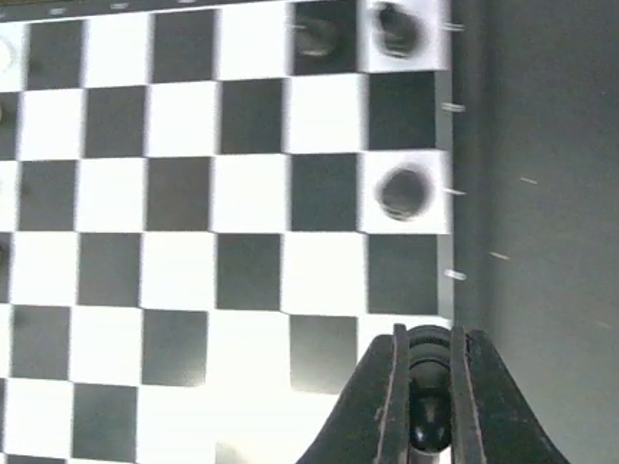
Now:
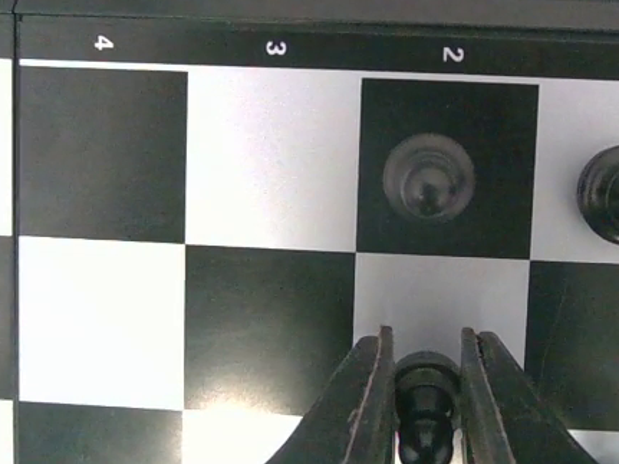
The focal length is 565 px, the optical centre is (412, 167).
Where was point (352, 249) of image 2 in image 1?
[287, 75]
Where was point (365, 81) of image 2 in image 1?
[291, 3]
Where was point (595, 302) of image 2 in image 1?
[393, 89]
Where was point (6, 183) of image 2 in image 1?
[146, 62]
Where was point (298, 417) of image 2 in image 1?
[264, 154]
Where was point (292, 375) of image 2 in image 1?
[261, 135]
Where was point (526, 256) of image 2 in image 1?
[361, 71]
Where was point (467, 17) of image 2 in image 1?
out of view
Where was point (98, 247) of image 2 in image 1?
[182, 86]
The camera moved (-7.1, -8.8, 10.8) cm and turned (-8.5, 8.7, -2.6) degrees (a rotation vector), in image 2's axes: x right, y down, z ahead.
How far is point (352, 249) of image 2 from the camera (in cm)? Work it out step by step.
In image 1: (287, 75)
Lens distortion: small
With the camera's turn undone = (287, 75) rotated by (8.5, -8.7, 2.6) degrees = (193, -29)
Shift in y = -29 - 249 = -278 px
Pixels from centre = -29 - 167 = -196 px
Depth = (focal length × move down - pixels from centre × move ahead) / shift = (565 × (-8.8) - (-196) × 10.8) / (-278) = (-4972 - (-2116.8)) / (-278) = -2855.2 / (-278) = 10.3 cm
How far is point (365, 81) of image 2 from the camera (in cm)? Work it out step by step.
In image 1: (291, 3)
Lens distortion: small
With the camera's turn undone = (291, 3) rotated by (8.5, -8.7, 2.6) degrees = (198, -111)
Shift in y = -111 - 81 = -192 px
Pixels from centre = -111 - 167 = -278 px
Depth = (focal length × move down - pixels from centre × move ahead) / shift = (565 × (-8.8) - (-278) × 10.8) / (-192) = (-4972 - (-3002.4)) / (-192) = -1969.6 / (-192) = 10.3 cm
